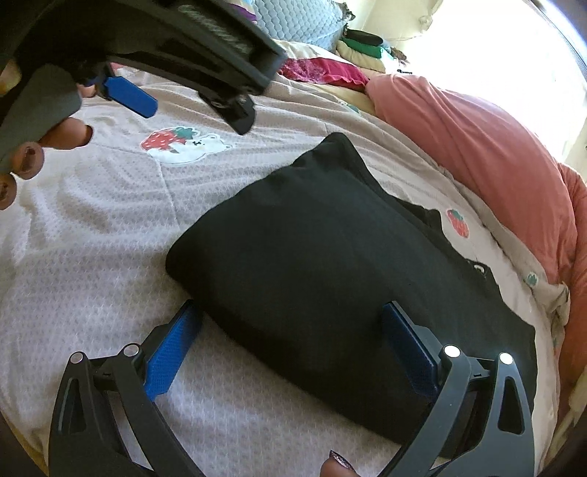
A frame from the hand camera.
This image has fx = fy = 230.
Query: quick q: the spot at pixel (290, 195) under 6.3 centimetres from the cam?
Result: no
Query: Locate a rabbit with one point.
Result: not found
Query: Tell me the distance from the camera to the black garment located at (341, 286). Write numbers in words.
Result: eleven centimetres
